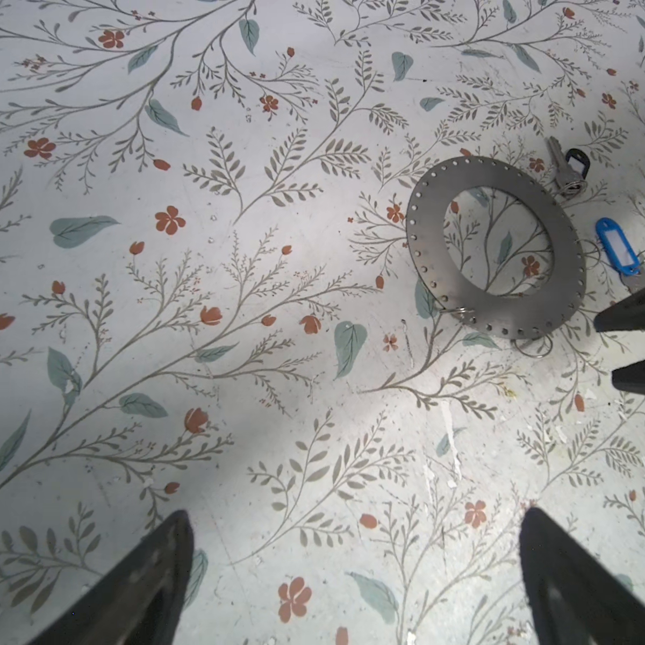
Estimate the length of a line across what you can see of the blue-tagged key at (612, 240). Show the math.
Real size ≈ 4.9 cm
Edges: (600, 218), (633, 276)
Size in pixels = √((633 − 600)² + (276 − 218)²) = 67 px
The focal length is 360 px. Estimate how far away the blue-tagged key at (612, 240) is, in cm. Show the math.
Depth = focal length × real size / size in pixels = 360 × 4.9 / 67 = 26.3 cm
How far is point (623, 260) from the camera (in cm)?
28.2
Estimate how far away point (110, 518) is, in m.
0.166
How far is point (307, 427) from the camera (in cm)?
19.7
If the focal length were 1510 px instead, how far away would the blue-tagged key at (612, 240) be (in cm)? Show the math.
Depth = focal length × real size / size in pixels = 1510 × 4.9 / 67 = 110.4 cm
